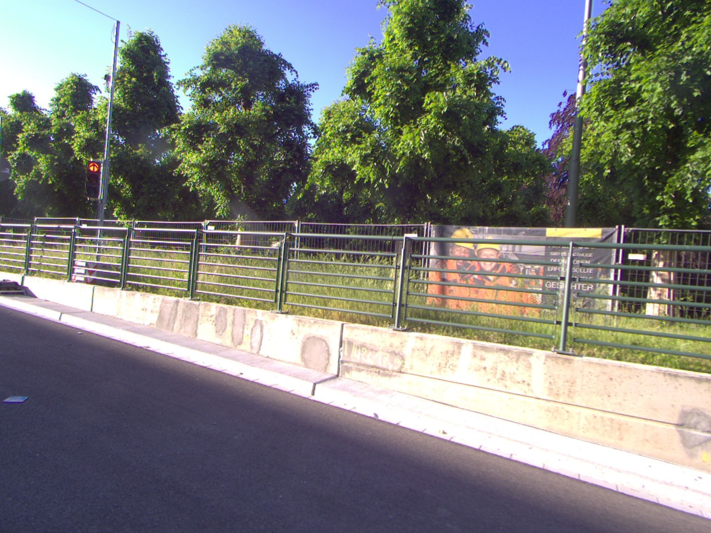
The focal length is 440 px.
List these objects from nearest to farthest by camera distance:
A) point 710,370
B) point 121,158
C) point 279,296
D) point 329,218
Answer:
point 710,370, point 279,296, point 121,158, point 329,218

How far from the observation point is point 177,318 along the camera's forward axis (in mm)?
7634

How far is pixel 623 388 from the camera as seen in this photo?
450cm

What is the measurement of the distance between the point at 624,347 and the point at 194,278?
6709mm

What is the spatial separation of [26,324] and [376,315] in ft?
20.7

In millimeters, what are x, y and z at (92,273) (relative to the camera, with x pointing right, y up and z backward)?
(-5894, -162, -9711)

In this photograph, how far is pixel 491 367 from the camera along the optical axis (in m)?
5.08

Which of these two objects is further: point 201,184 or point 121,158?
point 121,158

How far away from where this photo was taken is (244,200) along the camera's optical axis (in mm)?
17241

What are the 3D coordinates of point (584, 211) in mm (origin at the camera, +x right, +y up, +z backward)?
(8491, 1961, -16498)

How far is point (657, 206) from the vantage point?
35.9ft

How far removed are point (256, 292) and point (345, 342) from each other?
8.51ft

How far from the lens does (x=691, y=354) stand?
4.42m

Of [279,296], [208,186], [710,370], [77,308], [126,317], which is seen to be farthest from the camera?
[208,186]

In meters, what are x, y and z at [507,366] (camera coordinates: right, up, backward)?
(1.73, -1.10, -5.03)

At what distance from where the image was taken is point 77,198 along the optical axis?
939 inches

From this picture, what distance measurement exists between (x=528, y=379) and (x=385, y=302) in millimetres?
2711

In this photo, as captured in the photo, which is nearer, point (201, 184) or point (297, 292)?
point (297, 292)

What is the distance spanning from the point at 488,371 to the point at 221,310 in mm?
4295

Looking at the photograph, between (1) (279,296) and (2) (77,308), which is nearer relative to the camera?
(1) (279,296)

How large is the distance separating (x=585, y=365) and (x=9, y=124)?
33715mm

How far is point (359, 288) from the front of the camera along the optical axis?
7097mm

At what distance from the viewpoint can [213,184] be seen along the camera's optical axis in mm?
14914
